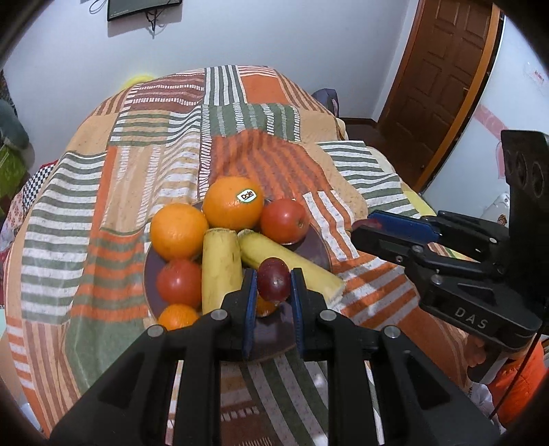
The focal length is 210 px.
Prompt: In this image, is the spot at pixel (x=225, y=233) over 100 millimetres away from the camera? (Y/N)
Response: Y

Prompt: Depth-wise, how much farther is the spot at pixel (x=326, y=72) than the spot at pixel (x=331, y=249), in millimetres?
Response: 1050 millimetres

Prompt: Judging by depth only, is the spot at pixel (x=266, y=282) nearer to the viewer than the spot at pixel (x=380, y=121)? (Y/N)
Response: Y

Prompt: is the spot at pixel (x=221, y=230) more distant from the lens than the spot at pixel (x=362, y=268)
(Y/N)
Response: N

